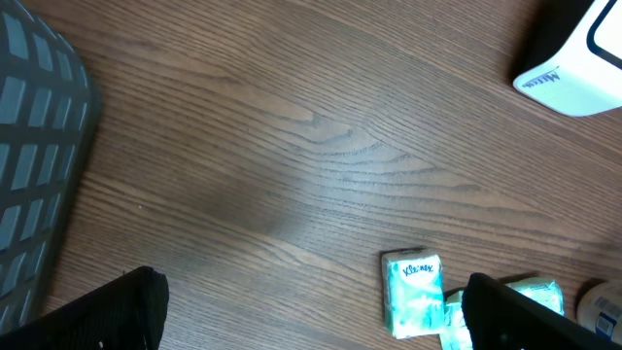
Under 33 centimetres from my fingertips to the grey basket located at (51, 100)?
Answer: Yes.
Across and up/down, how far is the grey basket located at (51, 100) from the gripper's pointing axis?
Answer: Left 15.4 centimetres, up 3.1 centimetres.
